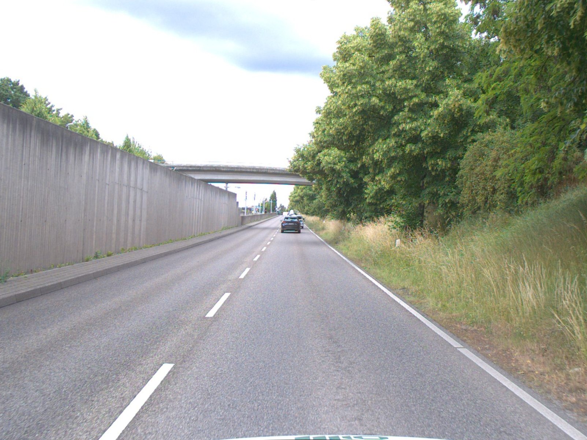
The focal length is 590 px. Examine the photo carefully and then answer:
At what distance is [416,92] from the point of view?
19.3 meters

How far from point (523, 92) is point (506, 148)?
4.56 m

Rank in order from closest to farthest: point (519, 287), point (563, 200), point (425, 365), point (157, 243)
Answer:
1. point (425, 365)
2. point (519, 287)
3. point (563, 200)
4. point (157, 243)

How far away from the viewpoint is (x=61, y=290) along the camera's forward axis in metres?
12.1

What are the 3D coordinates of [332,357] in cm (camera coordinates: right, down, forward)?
(44, 148, 670)

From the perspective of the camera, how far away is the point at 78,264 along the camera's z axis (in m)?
15.9

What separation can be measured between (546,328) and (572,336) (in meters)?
0.97

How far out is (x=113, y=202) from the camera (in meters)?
19.0

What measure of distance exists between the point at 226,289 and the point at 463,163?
880 centimetres

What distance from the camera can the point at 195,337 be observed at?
771 cm

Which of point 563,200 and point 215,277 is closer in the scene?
point 563,200

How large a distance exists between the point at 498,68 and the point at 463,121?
25.5ft

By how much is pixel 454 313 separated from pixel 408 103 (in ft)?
35.7

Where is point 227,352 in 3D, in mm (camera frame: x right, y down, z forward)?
(-762, 1452, 6861)

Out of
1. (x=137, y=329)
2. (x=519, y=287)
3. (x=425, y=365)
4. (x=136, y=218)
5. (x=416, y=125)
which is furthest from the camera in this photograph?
(x=136, y=218)

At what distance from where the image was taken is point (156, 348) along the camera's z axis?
7.01 m

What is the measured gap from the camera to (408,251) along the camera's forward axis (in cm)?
1670

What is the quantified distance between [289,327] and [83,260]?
386 inches

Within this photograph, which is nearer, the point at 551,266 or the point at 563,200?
the point at 551,266

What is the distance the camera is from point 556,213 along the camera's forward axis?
489 inches

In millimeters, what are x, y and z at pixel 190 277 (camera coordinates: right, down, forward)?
(-2626, 1393, 15180)

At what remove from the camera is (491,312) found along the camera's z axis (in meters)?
9.64

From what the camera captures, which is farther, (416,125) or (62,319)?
(416,125)
